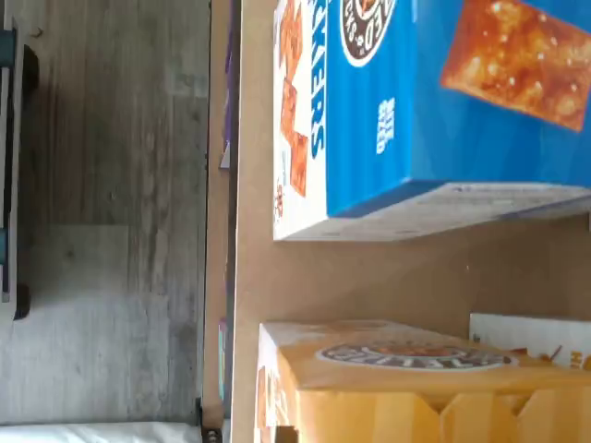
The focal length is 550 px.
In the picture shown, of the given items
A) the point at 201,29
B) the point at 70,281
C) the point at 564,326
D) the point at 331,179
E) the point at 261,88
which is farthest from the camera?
the point at 201,29

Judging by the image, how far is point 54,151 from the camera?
990 millimetres

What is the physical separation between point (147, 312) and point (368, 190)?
907 millimetres

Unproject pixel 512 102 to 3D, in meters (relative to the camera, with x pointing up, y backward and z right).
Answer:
(0.028, -0.123, 0.046)

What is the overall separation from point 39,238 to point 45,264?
0.152ft

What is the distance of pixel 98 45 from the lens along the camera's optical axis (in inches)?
40.30

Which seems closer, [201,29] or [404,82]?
[404,82]

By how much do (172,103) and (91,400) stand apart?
0.545 meters

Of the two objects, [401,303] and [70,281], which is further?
[70,281]

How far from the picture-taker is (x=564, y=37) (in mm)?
126

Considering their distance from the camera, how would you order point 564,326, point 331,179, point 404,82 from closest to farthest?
point 404,82, point 331,179, point 564,326

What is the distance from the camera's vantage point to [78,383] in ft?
3.149

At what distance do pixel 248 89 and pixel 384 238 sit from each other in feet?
0.396

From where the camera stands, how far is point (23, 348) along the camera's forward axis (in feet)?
3.112

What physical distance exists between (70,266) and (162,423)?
313mm

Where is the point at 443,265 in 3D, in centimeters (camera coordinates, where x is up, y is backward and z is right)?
(-2.1, -34.5, 8.7)

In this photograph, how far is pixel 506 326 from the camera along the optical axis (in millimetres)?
307

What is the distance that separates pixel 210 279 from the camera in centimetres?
95.7

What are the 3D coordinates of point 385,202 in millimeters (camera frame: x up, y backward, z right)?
(8, -158, 23)

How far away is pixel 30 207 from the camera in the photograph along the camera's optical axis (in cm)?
97.3

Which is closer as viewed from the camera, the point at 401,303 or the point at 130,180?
the point at 401,303

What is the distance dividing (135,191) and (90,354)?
0.295 meters

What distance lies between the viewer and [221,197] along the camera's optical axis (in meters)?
0.973
